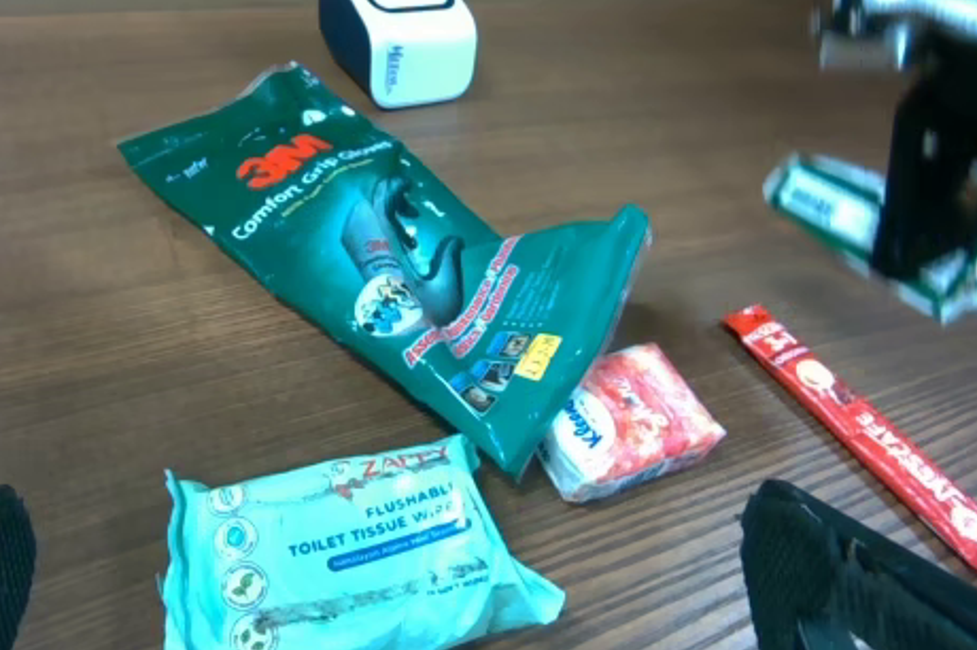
Q: How far must the fingertips go to be at the green packet seen at (476, 311)?
A: 23.2 centimetres
Q: Estimate the distance from the fingertips to the red packet seen at (882, 447).
A: 31.8 centimetres
